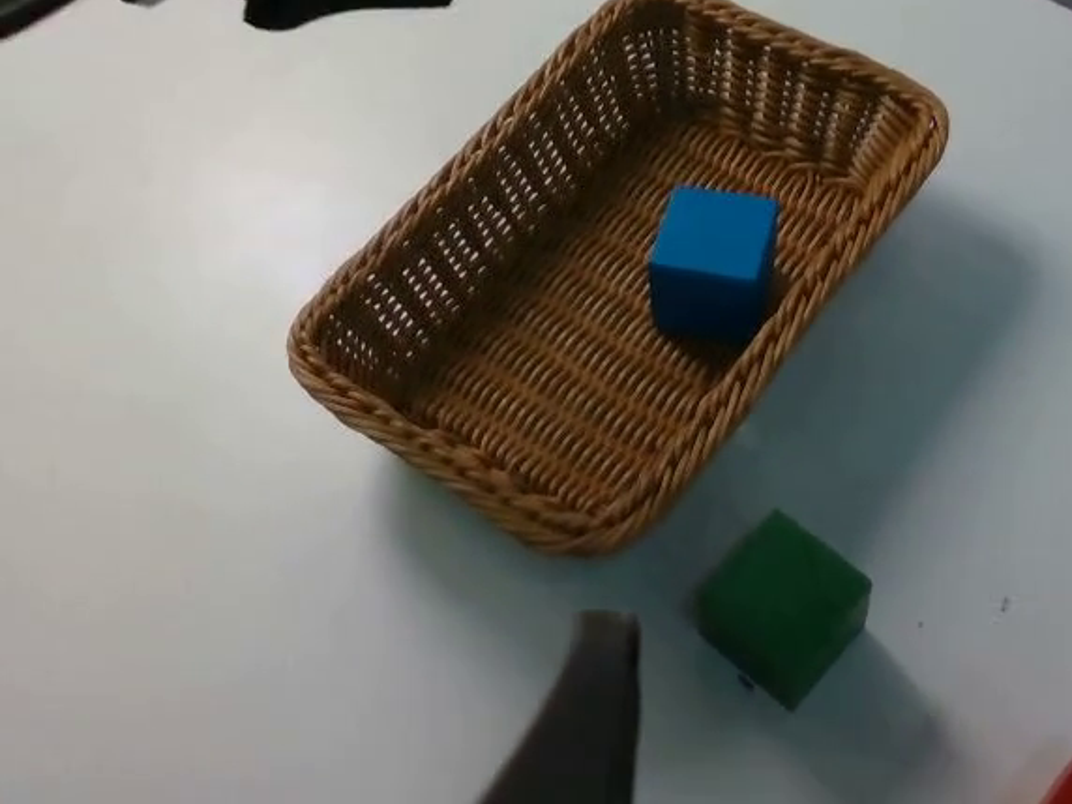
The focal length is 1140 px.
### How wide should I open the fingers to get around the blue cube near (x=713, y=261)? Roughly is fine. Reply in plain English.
Edge to edge, the blue cube near (x=713, y=261) spans 2 inches.

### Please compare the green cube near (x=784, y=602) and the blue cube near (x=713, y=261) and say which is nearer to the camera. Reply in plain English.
Between the green cube near (x=784, y=602) and the blue cube near (x=713, y=261), the lens is nearest to the green cube.

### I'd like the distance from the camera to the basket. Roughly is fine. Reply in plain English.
The distance between the lens and the basket is 18 inches.

